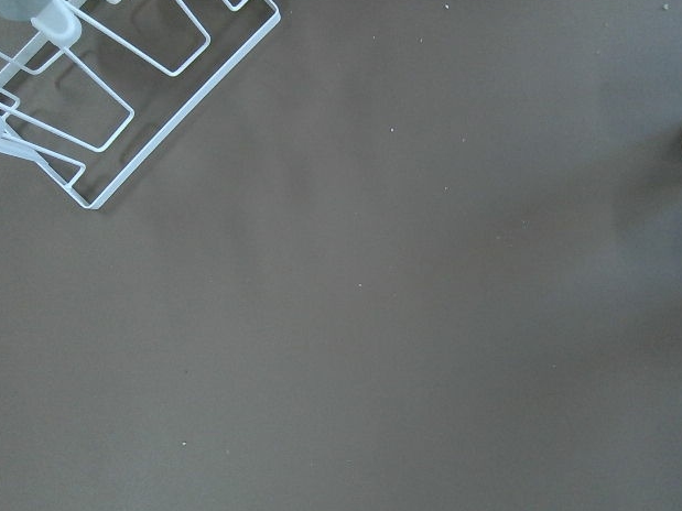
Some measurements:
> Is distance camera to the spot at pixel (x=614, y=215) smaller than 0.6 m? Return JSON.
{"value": true}
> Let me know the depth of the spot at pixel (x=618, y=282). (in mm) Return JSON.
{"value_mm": 428}
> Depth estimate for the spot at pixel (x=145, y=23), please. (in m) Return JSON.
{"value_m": 0.429}
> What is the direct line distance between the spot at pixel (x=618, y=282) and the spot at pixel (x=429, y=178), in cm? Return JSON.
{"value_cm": 18.1}
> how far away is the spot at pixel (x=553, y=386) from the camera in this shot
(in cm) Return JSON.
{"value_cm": 43.1}
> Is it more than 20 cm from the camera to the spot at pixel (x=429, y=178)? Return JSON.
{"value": true}
